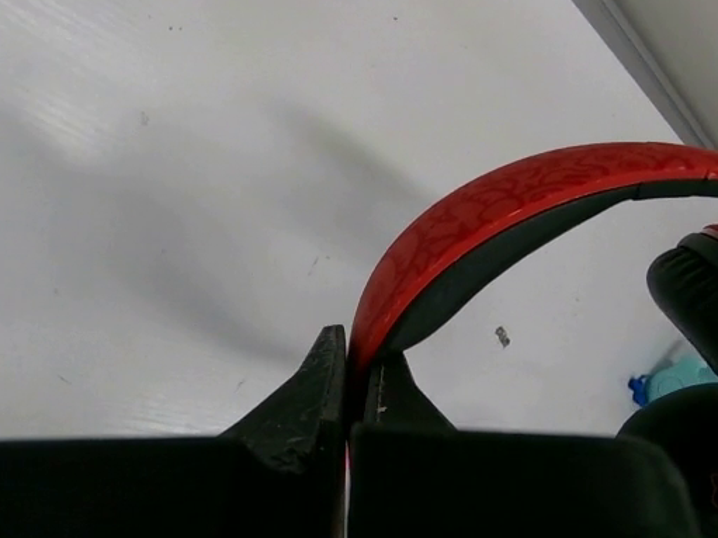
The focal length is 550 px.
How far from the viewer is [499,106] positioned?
0.486 meters

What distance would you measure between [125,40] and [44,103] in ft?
0.189

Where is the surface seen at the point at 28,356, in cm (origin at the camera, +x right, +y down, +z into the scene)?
(-19.6, 5.2, 33.4)

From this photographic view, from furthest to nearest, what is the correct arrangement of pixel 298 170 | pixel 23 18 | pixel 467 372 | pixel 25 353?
pixel 467 372
pixel 298 170
pixel 25 353
pixel 23 18

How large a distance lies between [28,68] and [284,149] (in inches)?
6.05

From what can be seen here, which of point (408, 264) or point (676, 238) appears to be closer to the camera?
point (408, 264)

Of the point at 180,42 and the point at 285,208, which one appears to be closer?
the point at 180,42

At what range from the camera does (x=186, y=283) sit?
375mm

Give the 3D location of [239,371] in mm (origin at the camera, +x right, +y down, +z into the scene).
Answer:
(-88, 76, 411)

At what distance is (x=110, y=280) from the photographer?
349mm

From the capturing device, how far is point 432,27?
431 millimetres

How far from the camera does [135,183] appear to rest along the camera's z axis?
1.128 ft

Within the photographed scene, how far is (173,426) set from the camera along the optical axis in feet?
1.290

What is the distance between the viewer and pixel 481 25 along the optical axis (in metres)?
0.455

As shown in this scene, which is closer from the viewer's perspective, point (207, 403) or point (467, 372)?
point (207, 403)

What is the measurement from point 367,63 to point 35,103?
0.710 feet

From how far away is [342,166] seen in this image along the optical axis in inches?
16.40

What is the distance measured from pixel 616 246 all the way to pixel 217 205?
0.473 meters

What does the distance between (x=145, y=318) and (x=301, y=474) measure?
33.4 cm

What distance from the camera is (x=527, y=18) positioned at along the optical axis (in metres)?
0.480

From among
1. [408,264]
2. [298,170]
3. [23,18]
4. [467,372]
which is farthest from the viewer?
[467,372]

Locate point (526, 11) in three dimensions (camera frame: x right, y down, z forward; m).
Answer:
(0.146, -0.225, 0.478)

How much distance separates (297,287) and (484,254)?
12.51 inches
